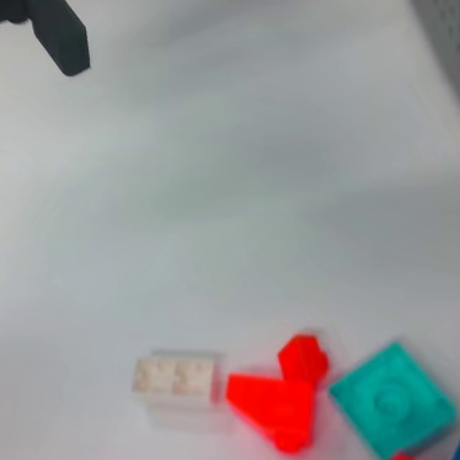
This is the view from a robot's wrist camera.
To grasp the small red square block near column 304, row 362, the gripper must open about 18 millimeters.
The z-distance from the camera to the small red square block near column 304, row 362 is 279 millimeters.
